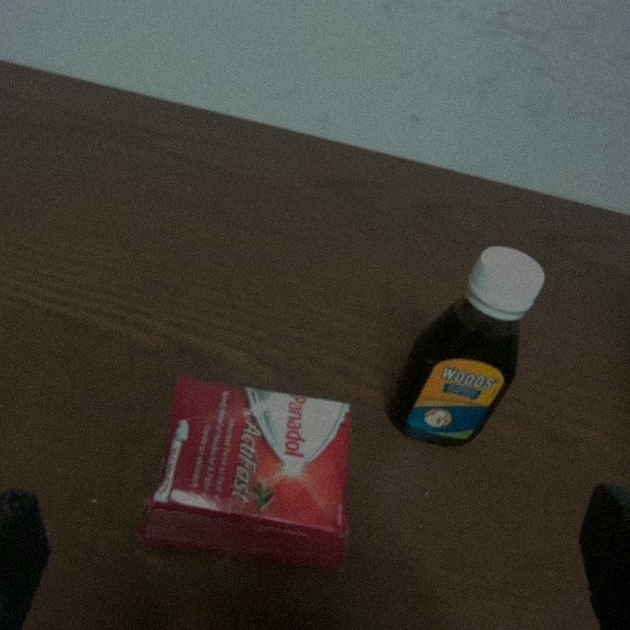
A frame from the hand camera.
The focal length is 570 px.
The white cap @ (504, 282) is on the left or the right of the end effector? right
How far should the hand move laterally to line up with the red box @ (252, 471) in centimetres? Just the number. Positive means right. -1.9
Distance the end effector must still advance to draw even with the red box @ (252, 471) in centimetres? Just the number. 11.5
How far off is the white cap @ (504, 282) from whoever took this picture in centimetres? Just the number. 24.9
